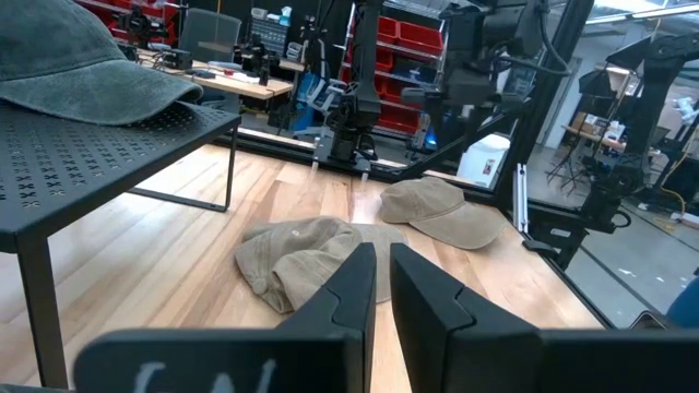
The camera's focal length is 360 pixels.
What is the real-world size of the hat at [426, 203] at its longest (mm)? It's about 198 mm long.
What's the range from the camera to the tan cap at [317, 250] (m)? It's roughly 0.366 m from the lens.
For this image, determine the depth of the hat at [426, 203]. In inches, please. 23.0 in from the camera.
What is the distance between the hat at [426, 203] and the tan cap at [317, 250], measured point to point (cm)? 27.3 cm or so.
